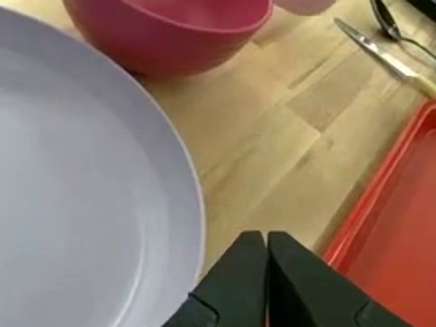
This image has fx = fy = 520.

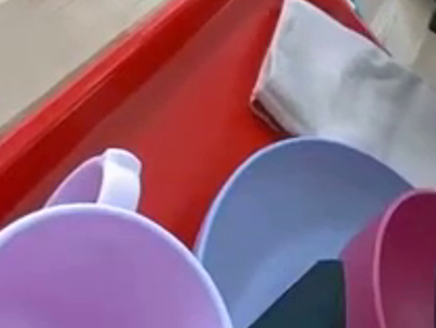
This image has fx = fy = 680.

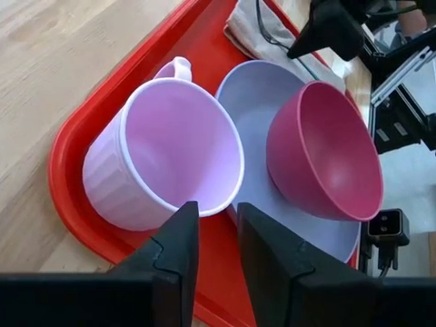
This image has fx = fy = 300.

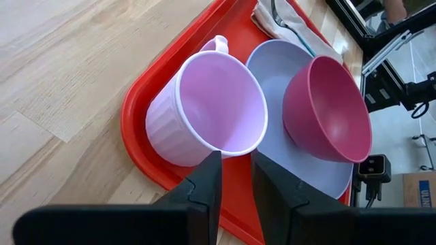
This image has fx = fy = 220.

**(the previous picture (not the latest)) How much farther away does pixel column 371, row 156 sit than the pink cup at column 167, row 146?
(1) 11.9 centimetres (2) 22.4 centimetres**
1

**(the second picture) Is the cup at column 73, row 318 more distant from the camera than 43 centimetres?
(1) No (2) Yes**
1

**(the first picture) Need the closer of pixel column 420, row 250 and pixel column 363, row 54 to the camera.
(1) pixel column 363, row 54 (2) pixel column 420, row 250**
2

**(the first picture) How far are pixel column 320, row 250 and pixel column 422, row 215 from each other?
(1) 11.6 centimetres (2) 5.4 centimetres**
1

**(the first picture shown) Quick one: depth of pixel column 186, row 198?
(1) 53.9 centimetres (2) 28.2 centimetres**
2

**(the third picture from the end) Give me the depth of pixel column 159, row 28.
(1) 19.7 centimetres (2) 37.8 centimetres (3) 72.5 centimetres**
2

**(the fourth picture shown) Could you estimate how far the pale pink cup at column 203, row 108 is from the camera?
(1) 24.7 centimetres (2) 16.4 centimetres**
1

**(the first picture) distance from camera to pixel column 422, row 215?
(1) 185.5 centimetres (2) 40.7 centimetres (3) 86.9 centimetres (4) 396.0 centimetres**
2

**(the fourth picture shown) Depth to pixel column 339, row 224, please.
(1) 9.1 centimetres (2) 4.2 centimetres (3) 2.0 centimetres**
2

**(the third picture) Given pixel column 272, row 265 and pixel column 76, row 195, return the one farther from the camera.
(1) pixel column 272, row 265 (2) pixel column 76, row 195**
2

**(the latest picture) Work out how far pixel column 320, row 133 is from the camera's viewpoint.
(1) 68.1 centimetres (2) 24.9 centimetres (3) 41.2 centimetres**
2

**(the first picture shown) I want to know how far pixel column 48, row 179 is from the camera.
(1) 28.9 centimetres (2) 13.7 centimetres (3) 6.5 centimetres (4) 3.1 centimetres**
1

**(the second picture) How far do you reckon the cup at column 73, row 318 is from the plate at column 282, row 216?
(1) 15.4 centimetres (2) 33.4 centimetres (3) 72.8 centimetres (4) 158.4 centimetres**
1

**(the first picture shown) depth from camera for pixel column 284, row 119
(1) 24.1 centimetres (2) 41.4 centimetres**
2

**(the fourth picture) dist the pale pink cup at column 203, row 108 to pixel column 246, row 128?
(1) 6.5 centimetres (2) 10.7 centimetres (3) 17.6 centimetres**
1

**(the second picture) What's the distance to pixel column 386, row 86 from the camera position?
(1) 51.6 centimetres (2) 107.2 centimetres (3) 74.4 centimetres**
1

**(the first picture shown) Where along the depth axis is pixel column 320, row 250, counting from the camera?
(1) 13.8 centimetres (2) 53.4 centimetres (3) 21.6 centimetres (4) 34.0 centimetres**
4

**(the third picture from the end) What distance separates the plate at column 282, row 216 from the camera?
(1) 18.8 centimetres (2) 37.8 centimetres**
2

